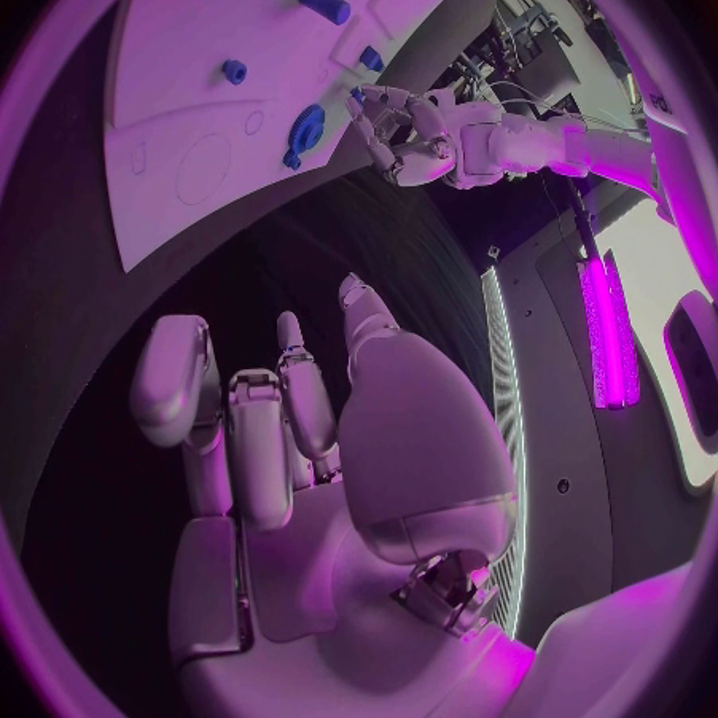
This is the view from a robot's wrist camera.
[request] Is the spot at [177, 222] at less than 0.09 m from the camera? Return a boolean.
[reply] False
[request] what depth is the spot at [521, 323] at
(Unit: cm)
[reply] From where the picture was taken, the spot at [521, 323] is about 202 cm away.
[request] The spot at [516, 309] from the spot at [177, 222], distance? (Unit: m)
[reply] As the crow flies, the spot at [516, 309] to the spot at [177, 222] is 2.89 m.
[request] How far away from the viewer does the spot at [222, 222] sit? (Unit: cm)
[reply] Relative to the camera, the spot at [222, 222] sits at a depth of 25 cm.
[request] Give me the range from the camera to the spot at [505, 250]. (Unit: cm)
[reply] In camera coordinates, the spot at [505, 250] has a depth of 257 cm.
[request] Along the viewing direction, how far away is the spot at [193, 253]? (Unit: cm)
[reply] From the lens, the spot at [193, 253] is about 22 cm away.
